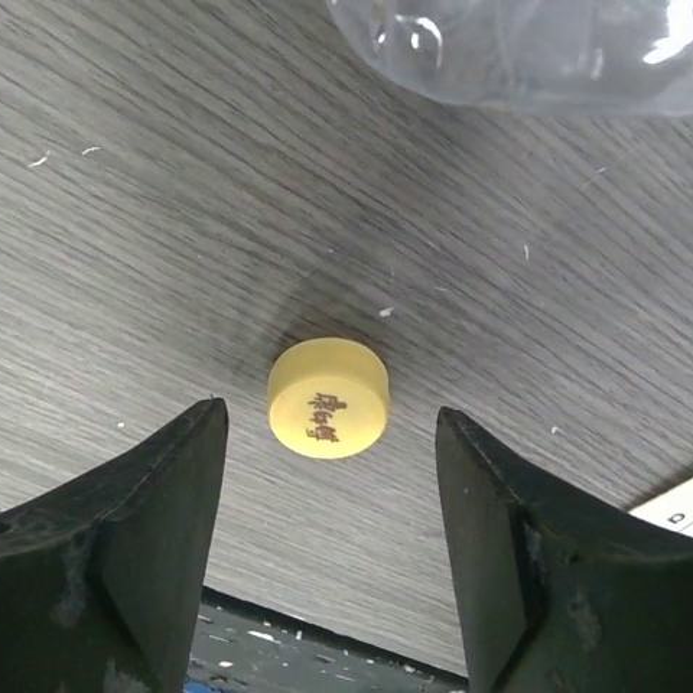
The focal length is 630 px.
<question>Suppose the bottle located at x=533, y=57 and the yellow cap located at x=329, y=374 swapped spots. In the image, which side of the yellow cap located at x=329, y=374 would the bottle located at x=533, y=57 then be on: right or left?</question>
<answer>left</answer>
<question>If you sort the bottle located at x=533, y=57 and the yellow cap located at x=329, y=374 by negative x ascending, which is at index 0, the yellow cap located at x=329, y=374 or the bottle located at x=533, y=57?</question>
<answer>the bottle</answer>
